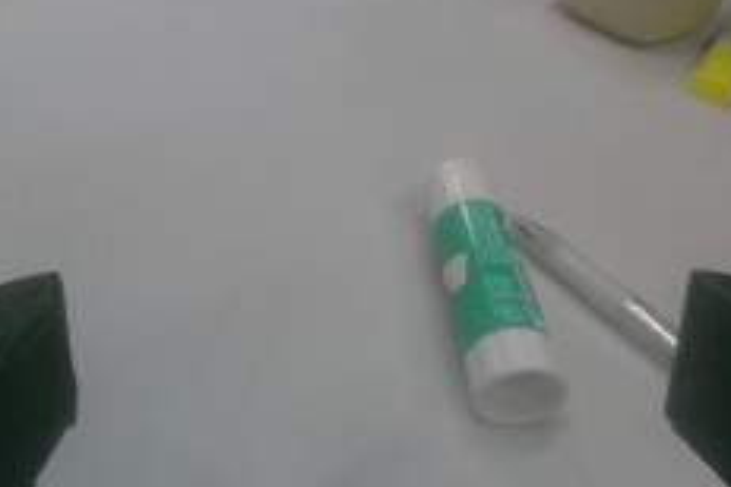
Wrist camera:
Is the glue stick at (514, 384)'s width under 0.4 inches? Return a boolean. False
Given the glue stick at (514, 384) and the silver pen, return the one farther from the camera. silver pen
